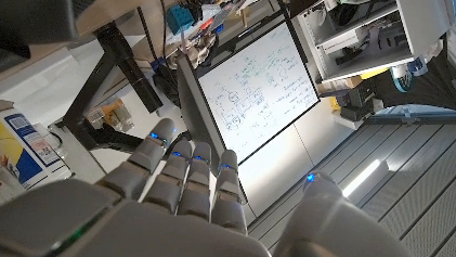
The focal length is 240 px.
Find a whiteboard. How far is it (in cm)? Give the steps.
Location: (258, 88)
Opposite edges: (235, 55), (284, 128)
Apparent size = sqrt((284 - 235)^2 + (128 - 55)^2) = 88 px
Real size: about 77.2 cm
Distance from the camera = focal length * real size / apparent size = 240 * 77.2 / 88 = 210.5 cm
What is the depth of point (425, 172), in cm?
195.1
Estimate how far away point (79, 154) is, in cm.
163.9
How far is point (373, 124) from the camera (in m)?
3.03
